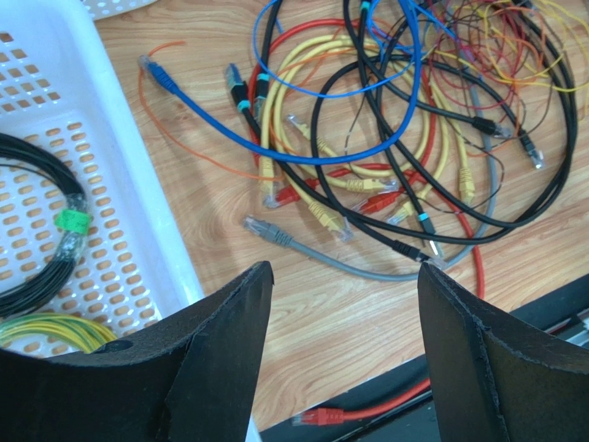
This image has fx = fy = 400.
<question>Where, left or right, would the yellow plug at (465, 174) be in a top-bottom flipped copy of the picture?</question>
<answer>Right</answer>
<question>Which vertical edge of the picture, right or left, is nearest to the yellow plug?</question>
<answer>Right</answer>
